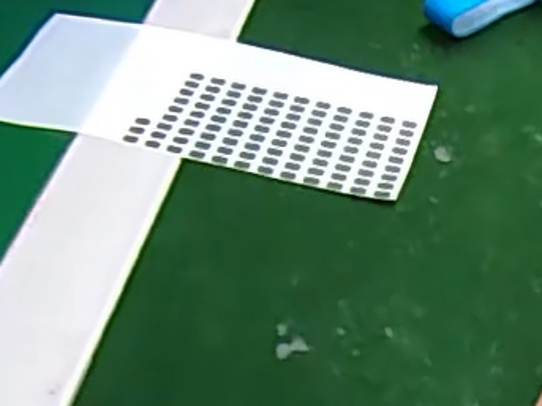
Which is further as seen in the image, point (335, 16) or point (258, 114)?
point (335, 16)

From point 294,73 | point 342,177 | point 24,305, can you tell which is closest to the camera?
point 24,305

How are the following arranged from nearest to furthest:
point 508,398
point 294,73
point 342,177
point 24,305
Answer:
point 508,398 < point 24,305 < point 342,177 < point 294,73

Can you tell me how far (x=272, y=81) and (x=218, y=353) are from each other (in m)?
0.122

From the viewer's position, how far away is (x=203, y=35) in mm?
385

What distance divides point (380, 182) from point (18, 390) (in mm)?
131

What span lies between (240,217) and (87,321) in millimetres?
59

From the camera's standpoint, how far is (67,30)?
1.287 ft

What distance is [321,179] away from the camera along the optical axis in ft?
1.091

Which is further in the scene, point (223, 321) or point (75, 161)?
point (75, 161)

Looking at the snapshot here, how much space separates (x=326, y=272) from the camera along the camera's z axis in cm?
30.6

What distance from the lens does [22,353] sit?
28.9 centimetres

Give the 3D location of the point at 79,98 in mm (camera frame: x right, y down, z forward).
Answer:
(-70, -39, 361)

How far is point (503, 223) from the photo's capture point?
31.4 cm

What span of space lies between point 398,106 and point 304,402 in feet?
0.421

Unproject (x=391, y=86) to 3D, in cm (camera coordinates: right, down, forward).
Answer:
(4.6, -4.5, 36.3)

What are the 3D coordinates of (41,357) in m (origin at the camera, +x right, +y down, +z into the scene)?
(-0.064, 0.044, 0.288)

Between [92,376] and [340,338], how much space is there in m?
0.071

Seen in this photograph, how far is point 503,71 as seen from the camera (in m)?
0.366

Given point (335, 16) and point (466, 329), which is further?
point (335, 16)

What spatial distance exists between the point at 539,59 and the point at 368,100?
0.243 ft

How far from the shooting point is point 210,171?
337 mm

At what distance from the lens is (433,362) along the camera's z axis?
0.279m
